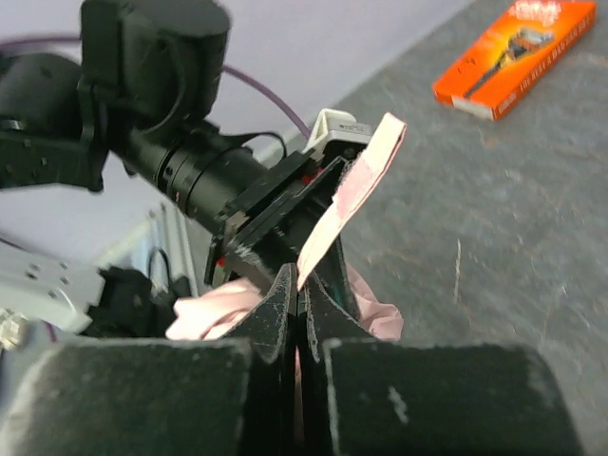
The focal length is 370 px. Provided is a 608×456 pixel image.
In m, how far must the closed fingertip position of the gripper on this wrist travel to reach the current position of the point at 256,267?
0.039

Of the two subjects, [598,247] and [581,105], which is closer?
[598,247]

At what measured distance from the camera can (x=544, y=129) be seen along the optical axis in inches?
16.20

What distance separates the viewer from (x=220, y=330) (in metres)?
0.177

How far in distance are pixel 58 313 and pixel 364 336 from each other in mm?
409

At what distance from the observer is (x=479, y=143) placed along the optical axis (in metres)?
0.446

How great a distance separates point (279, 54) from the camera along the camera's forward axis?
0.621 meters

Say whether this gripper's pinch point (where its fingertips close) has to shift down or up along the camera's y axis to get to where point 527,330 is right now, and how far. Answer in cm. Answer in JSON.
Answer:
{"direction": "down", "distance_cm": 7.0}

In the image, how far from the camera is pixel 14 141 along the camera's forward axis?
0.655ft

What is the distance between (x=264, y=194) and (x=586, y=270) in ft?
0.984

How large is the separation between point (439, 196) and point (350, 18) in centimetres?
37.2

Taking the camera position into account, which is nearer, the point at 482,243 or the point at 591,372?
the point at 591,372

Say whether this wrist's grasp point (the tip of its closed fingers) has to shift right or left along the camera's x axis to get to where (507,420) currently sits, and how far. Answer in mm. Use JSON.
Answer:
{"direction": "right", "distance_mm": 19}

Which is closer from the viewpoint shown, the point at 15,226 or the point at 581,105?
the point at 581,105

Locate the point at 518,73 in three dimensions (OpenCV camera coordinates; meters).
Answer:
(0.259, -0.187, 0.443)

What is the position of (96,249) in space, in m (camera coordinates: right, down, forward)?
(-0.426, 0.041, 0.764)

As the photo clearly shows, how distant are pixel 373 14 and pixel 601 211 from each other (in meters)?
0.476

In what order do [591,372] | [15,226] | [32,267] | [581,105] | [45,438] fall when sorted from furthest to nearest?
[15,226]
[581,105]
[32,267]
[591,372]
[45,438]

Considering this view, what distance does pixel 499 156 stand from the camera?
1.389 feet

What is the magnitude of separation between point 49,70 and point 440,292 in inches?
14.46

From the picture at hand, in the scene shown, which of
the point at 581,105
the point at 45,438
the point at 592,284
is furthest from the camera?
the point at 581,105

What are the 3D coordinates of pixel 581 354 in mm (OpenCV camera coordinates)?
(224, 100, 295)

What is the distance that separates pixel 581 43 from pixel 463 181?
22.8 cm

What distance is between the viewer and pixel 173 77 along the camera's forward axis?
0.190 m

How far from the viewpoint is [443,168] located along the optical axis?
0.453 meters

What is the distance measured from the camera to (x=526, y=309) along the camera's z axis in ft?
1.085

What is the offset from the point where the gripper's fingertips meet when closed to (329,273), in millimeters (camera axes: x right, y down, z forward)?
(17, 7, 58)
